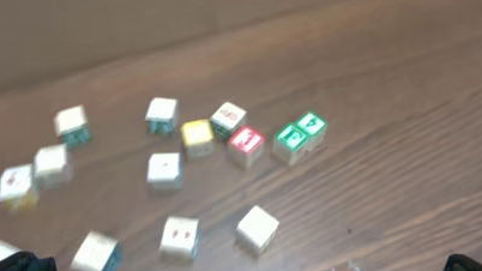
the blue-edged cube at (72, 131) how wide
About 36 mm.

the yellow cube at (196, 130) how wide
About 32 mm.

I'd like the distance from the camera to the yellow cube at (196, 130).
About 448 mm.

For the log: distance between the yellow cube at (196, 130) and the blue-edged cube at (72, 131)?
About 144 mm.

